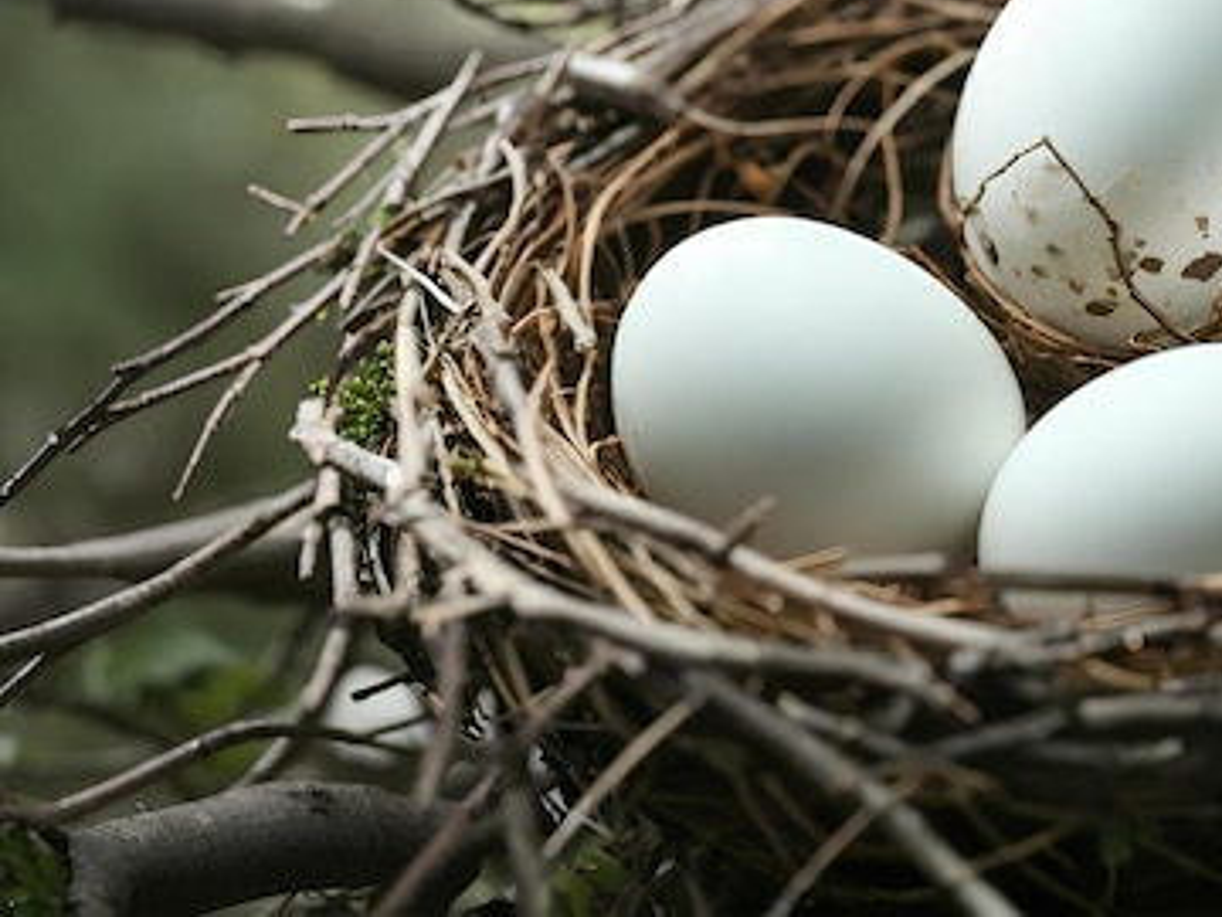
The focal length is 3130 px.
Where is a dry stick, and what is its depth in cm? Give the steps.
Location: (585, 613)
Edges: (293, 436), (945, 708)
Size in pixels = √((945 - 293)² + (708 - 436)²) = 706 px
Real size ≈ 7.1 cm
Depth = focal length × real size / size in pixels = 3130 × 7.1 / 706 = 31.5 cm
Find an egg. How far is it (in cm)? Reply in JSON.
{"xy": [1142, 123], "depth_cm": 38.7}
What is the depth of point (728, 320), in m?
0.357
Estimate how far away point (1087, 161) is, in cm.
38.9
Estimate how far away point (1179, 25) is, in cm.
38.8
